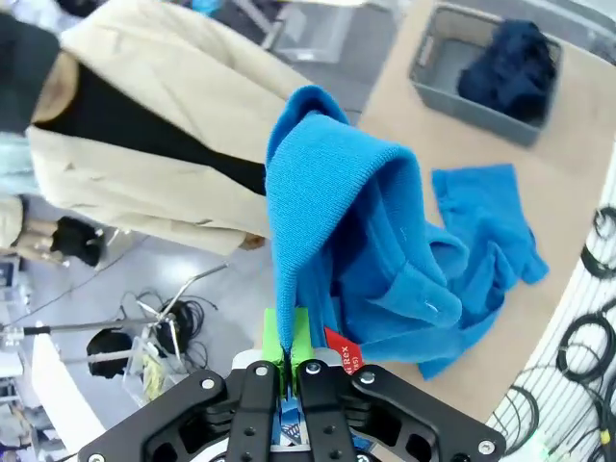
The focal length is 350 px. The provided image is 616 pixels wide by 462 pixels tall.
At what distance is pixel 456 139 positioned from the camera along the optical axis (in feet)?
2.342

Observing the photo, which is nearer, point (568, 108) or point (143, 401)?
point (568, 108)

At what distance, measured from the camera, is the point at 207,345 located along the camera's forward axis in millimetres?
2055

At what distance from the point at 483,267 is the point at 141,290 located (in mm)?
2370

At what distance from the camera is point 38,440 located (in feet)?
8.585

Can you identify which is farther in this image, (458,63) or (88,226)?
(88,226)

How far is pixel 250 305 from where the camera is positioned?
6.354 ft

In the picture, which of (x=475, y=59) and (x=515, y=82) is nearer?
(x=515, y=82)

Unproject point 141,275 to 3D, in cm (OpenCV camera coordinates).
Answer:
(-122.1, 31.1, 235.5)

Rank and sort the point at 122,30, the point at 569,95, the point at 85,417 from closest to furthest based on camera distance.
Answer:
the point at 122,30
the point at 569,95
the point at 85,417

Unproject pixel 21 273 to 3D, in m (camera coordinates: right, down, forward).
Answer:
(-3.856, 0.546, 3.553)

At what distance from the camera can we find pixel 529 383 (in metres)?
0.706

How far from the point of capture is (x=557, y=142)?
60.8 centimetres

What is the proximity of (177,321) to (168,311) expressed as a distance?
194 millimetres

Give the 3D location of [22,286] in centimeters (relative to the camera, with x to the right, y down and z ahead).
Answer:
(-370.7, 68.9, 341.9)

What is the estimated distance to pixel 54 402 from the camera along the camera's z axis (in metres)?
1.483

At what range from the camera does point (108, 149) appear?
1.722ft

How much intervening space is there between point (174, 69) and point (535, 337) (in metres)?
0.884

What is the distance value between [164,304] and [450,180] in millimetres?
2094

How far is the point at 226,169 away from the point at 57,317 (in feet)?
11.661

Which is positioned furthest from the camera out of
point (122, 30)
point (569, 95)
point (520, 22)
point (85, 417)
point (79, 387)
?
point (79, 387)

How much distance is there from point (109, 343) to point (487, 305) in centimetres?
249.8

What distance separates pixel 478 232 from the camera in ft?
2.002
